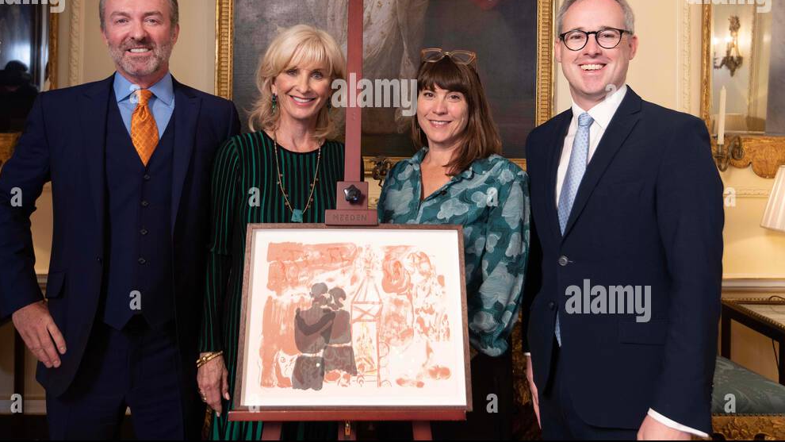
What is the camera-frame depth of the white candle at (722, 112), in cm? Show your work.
Opposite edges: (723, 86), (720, 145)
Real size across the view ≈ 35.0 cm
Apparent size = √((723 − 720)² + (145 − 86)²) = 59 px
Focal length ≈ 660 px
Depth = focal length × real size / apparent size = 660 × 35.0 / 59 = 391.5 cm
